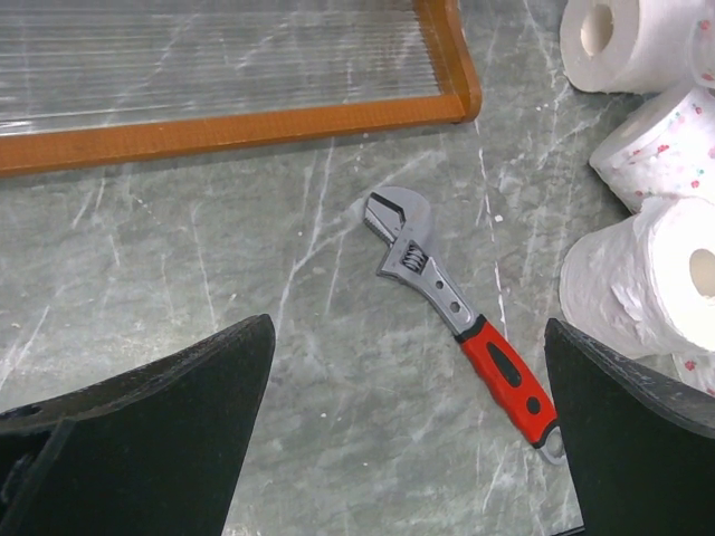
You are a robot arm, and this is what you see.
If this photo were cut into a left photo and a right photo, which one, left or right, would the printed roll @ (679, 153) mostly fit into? right
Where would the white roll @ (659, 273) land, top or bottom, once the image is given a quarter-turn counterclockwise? top
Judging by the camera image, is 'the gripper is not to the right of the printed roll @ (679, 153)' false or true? true
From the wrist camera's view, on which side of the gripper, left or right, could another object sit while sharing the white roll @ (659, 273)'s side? right
